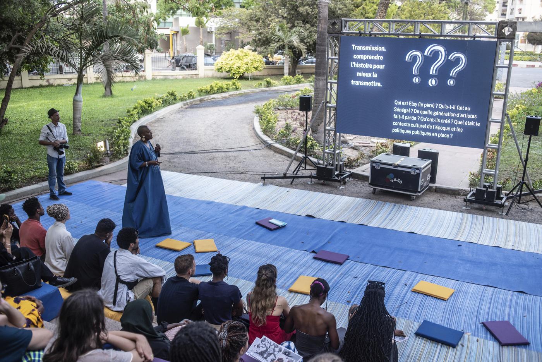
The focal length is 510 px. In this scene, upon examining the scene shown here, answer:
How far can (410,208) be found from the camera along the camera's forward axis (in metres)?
10.2

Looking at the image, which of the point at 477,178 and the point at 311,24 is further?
the point at 311,24

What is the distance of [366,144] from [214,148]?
5039 mm

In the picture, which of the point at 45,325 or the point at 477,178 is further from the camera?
the point at 477,178

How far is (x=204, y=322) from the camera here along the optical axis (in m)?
3.20

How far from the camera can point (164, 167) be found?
13.4 m

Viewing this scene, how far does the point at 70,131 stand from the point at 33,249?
1044 centimetres

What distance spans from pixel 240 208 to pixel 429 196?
14.1 ft

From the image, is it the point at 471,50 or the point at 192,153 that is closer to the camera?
the point at 471,50

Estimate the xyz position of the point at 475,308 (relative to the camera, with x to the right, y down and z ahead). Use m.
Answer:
(2.51, 1.56, 6.23)

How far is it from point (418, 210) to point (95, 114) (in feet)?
43.8

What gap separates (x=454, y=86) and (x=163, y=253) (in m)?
6.39

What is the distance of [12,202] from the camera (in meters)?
10.4

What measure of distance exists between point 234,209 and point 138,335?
6.07 meters

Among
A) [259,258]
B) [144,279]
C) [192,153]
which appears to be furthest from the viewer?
[192,153]

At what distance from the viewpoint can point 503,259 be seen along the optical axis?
771cm

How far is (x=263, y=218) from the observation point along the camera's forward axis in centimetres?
951

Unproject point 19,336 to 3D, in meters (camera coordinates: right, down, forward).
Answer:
(-1.77, 1.09, 3.59)

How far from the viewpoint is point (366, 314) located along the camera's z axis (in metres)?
4.46

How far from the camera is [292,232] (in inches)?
347

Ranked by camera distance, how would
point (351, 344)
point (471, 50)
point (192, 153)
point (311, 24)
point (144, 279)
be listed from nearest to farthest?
point (351, 344) < point (144, 279) < point (471, 50) < point (192, 153) < point (311, 24)

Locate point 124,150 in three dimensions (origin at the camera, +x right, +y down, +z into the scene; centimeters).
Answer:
(-404, -83, 1409)

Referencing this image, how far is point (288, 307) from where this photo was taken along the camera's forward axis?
513 centimetres
